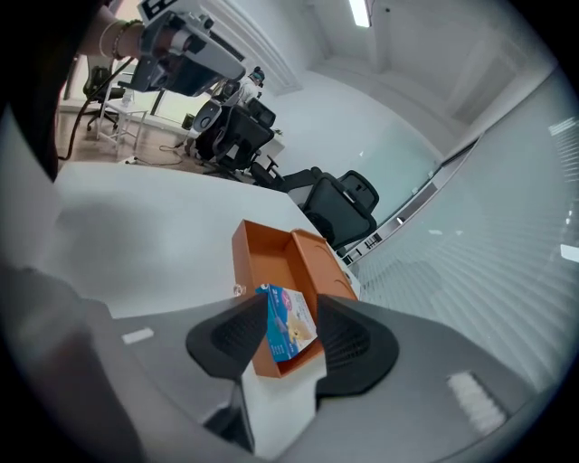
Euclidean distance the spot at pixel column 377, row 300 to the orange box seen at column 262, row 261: 42 cm
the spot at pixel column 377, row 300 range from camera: 40 cm
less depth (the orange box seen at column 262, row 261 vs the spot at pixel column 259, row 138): the orange box seen at column 262, row 261
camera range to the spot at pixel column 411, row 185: 138 cm
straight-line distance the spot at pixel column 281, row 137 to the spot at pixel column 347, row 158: 121 cm
